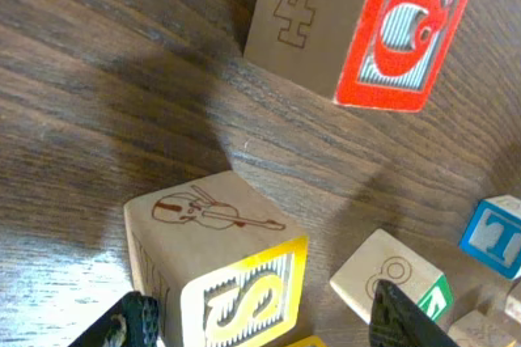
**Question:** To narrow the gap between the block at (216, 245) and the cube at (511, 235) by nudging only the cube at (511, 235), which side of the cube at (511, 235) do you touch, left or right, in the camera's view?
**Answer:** right

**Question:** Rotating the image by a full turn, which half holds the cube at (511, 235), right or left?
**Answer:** right

